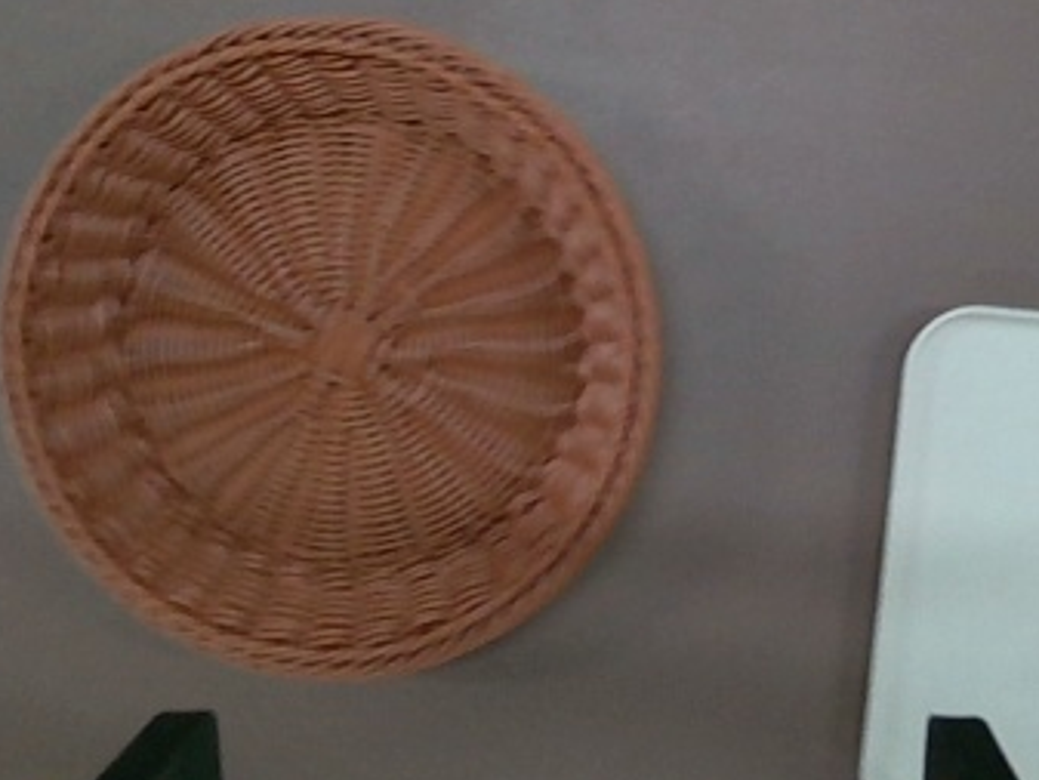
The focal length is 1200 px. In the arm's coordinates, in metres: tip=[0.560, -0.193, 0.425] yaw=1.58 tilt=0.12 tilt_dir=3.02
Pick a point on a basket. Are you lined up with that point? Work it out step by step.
Basket: pixel (331, 362)
Spot straight below the gripper: (626, 428)
Gap right in the image ≈ -0.141 m
Gap up in the image ≈ 0.028 m
Image right, in the arm's axes = (cos(yaw), sin(yaw)) = (cos(1.58), sin(1.58)) = (-0.009, 1.000)
Image up, in the arm's axes = (-sin(yaw), cos(yaw)) = (-1.000, -0.009)
Move = gap right * image right + gap up * image up = -0.141 * (-0.009, 1.000) + 0.028 * (-1.000, -0.009) = (-0.027, -0.141) m
Target = tip + move = (0.560, -0.193) + (-0.027, -0.141) = (0.533, -0.334) m
Length of the move = sqrt((-0.027)^2 + (-0.141)^2) = 0.144 m
Lined up (within 0.02 m)? 0.144 >= 0.02, so no
